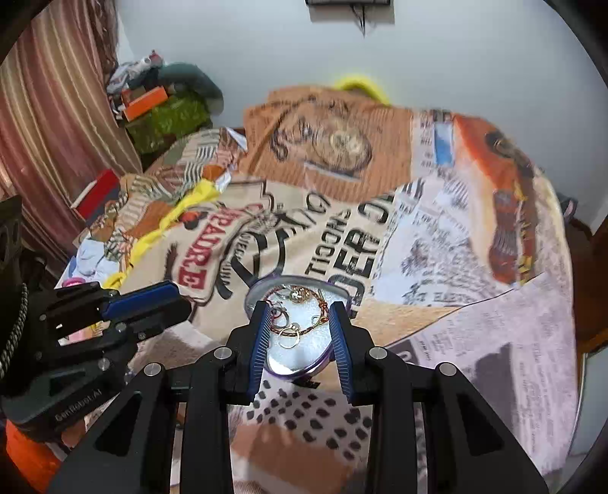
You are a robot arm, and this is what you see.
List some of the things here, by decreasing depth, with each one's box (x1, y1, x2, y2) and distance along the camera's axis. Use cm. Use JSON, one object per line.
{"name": "green plastic bag", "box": [126, 92, 212, 154], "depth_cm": 119.1}
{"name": "orange box", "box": [124, 87, 168, 122], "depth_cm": 94.1}
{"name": "yellow round object", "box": [334, 76, 390, 104], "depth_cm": 94.0}
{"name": "yellow cloth strap", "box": [103, 179, 219, 289], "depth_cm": 47.3}

